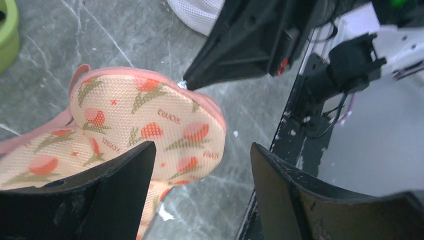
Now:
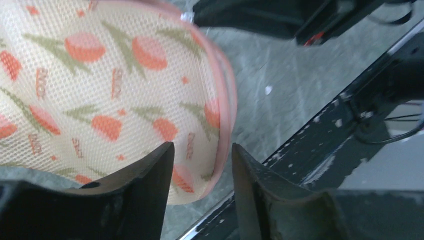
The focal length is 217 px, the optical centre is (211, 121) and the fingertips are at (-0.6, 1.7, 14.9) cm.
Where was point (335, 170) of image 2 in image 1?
[308, 165]
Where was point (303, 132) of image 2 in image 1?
[273, 149]
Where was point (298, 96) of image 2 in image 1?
[257, 128]
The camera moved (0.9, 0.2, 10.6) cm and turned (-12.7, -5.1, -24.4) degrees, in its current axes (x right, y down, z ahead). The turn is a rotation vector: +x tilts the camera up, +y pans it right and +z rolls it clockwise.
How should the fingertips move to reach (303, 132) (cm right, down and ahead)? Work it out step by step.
Same point in image 1: (273, 149)
Lens distortion: small, but there's too little parallax to triangulate reliably
Estimated depth: about 29.9 cm
Right of the camera = (x - centre x) * depth / focal length = (303 - 211) * 29.9 / 217 = 12.7 cm
Down from the camera = (y - centre y) * depth / focal length = (132 - 121) * 29.9 / 217 = 1.5 cm
From the fingertips = (right, down, depth) - fingertips = (12.7, 1.5, 29.9) - (-0.6, 1.7, 14.9) = (13.3, -0.2, 15.0) cm
Would the fingertips close on that exact spot? no
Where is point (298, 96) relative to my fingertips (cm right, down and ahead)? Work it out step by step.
Same point in image 1: (257, 128)
Lens distortion: small, but there's too little parallax to triangulate reliably
Estimated depth: about 29.2 cm
Right of the camera = (x - centre x) * depth / focal length = (298 - 211) * 29.2 / 217 = 11.7 cm
Down from the camera = (y - centre y) * depth / focal length = (96 - 121) * 29.2 / 217 = -3.4 cm
From the fingertips = (right, down, depth) - fingertips = (11.7, -3.4, 29.2) - (-0.6, 1.7, 14.9) = (12.3, -5.1, 14.3) cm
Would the fingertips close on that exact spot? no
